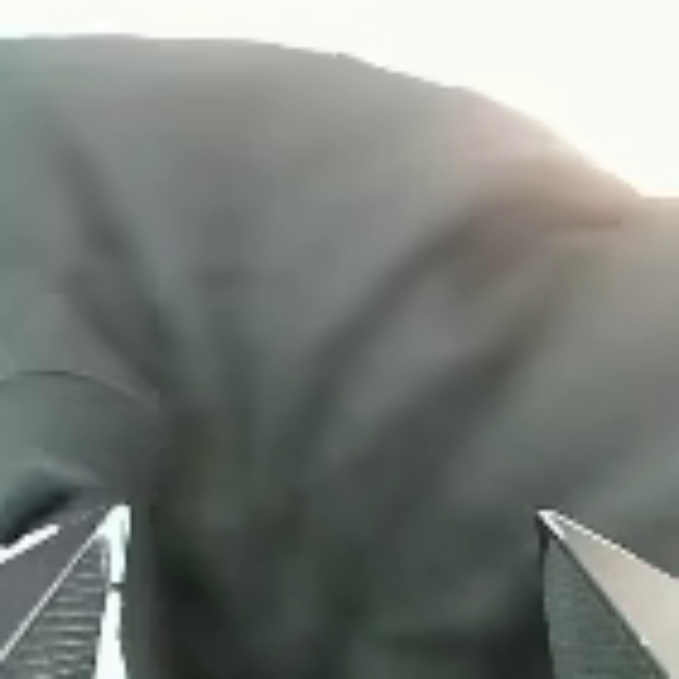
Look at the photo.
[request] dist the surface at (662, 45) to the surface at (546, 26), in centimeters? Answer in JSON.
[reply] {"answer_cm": 3.2}
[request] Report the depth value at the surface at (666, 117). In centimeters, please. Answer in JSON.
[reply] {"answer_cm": 31.2}
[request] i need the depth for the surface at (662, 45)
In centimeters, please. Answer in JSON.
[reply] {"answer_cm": 31.0}
